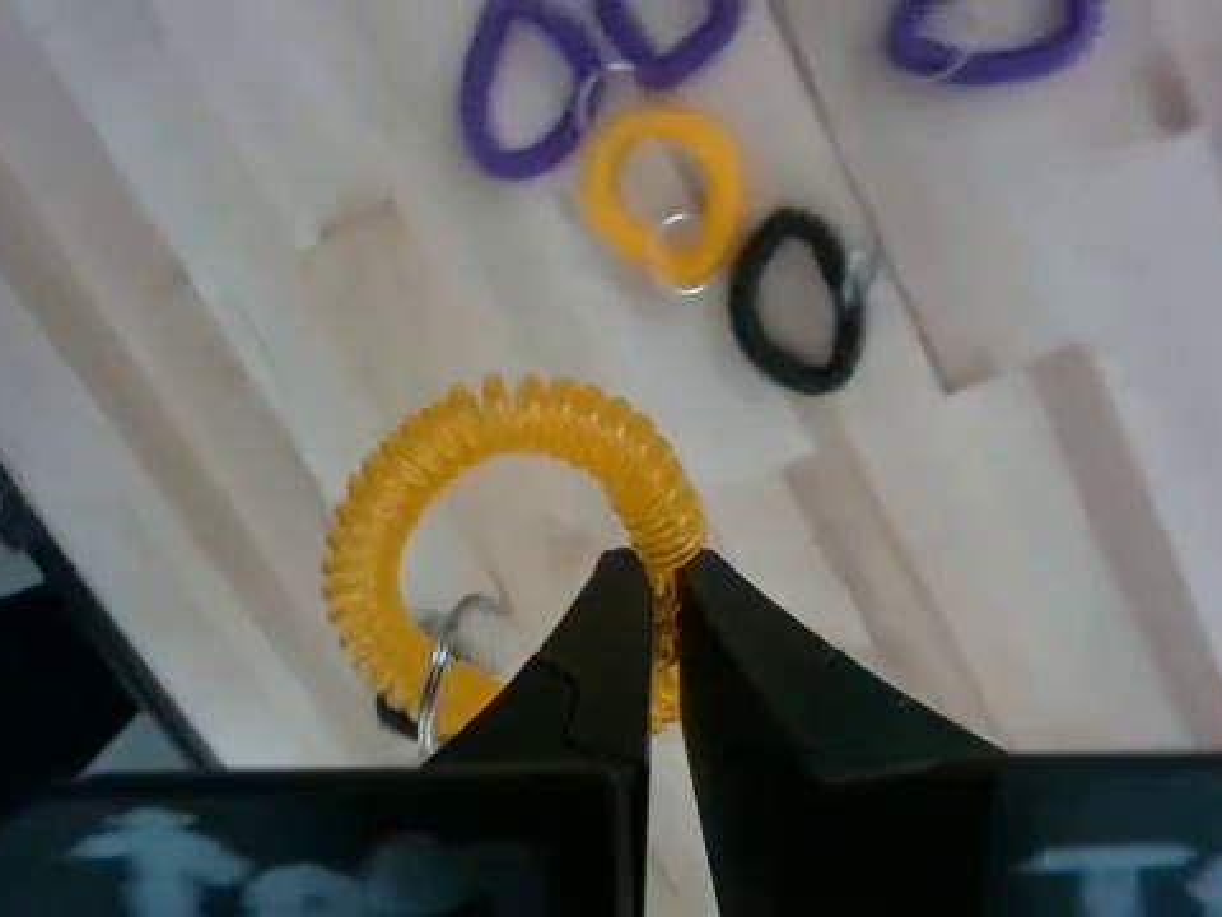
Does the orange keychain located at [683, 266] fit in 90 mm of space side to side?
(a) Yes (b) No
(a) Yes
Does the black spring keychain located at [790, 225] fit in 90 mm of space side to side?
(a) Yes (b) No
(a) Yes
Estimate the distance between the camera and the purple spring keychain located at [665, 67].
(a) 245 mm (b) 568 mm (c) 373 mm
(a) 245 mm
